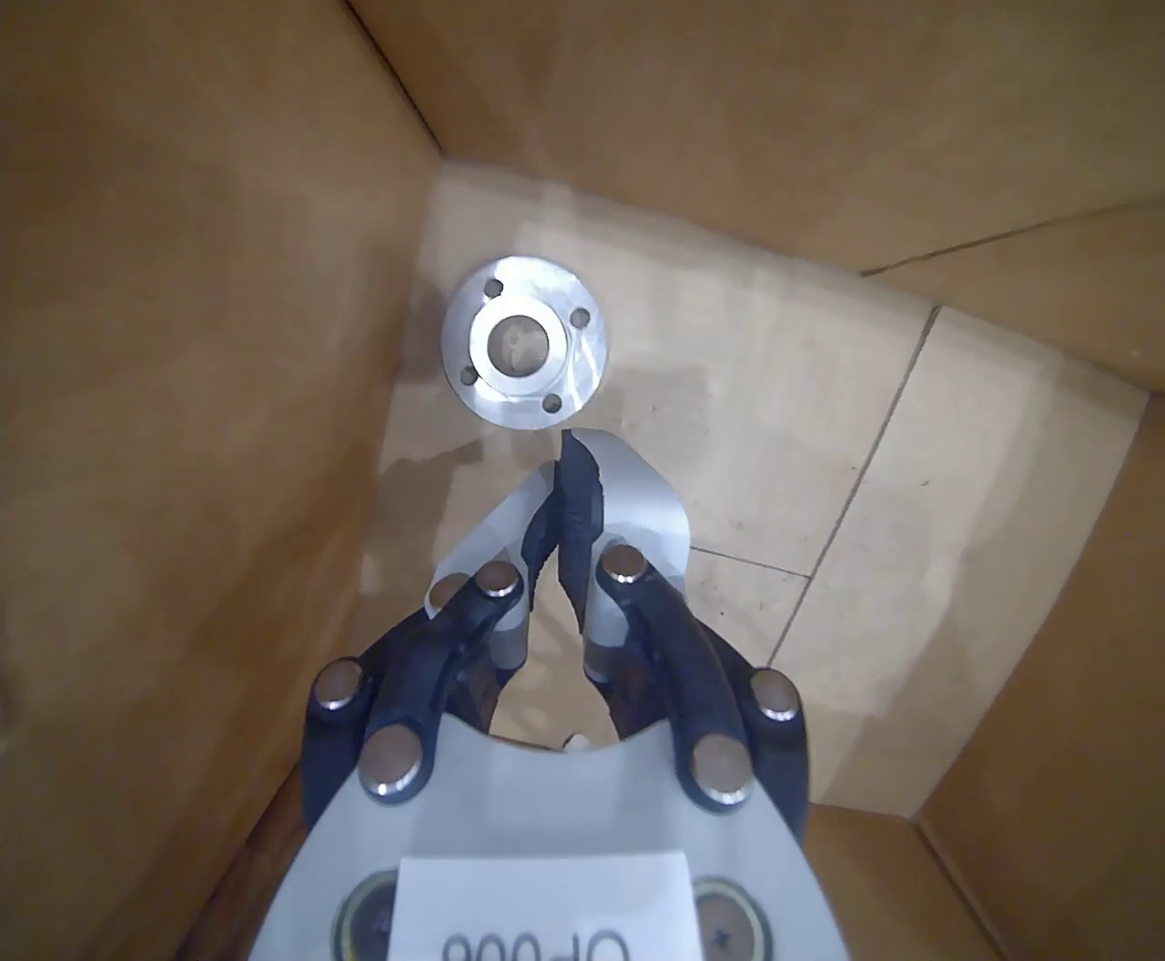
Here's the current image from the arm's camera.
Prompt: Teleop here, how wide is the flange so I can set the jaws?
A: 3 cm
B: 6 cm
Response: B

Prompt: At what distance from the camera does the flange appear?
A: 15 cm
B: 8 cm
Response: A

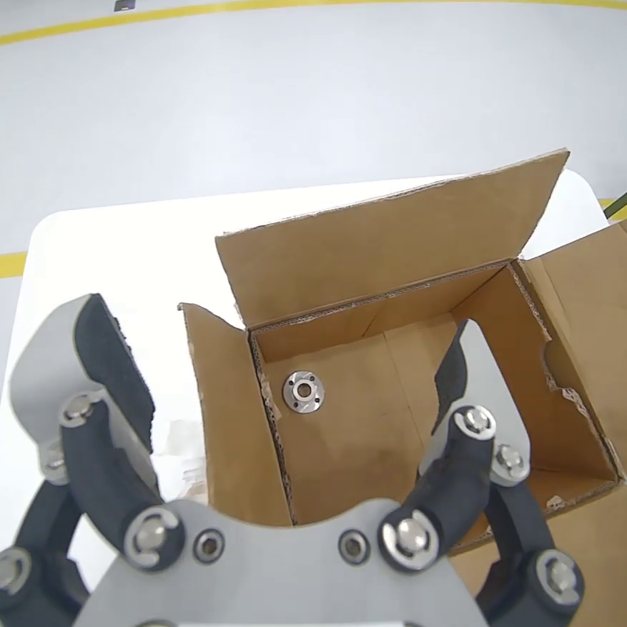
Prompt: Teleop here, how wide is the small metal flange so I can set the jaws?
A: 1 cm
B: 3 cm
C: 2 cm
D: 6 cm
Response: D

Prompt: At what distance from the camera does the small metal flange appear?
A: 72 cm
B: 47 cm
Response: B

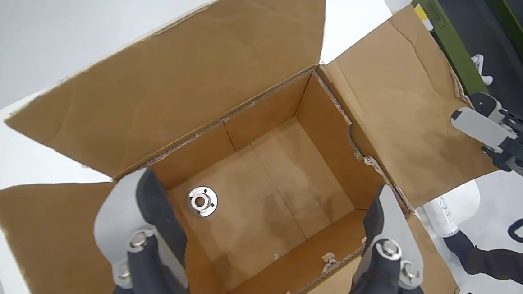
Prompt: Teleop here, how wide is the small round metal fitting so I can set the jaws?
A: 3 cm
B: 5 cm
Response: B

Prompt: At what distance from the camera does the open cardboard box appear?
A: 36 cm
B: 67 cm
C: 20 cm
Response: C

